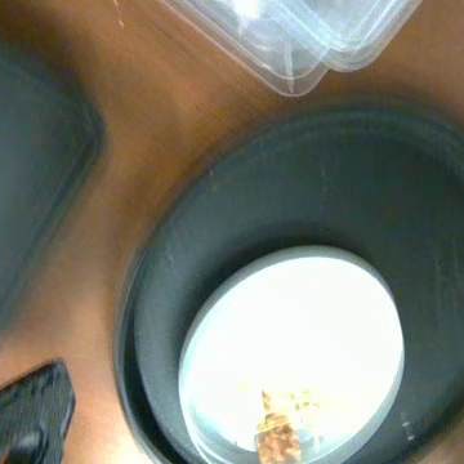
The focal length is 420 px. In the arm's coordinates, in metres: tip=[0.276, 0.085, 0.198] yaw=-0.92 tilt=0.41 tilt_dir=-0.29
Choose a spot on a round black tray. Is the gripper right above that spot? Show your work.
Round black tray: at (362, 179)
Where the gripper would land: (177, 219)
Error right in the image ≈ 0.144 m
Error up in the image ≈ 0.024 m
Image right, in the arm's axes = (cos(yaw), sin(yaw)) = (cos(-0.92), sin(-0.92)) = (0.606, -0.796)
Image up, in the arm's axes = (-sin(yaw), cos(yaw)) = (0.796, 0.606)
Move = error right × image right + error up × image up = 0.144 × (0.606, -0.796) + 0.024 × (0.796, 0.606) = (0.106, -0.100) m
Target = tip + move = (0.276, 0.085) + (0.106, -0.100) = (0.382, -0.015) m
Length of the move = √(0.106² + (-0.100)²) = 0.146 m
Lined up (within 0.02 m)? 0.146 ≥ 0.02, so no
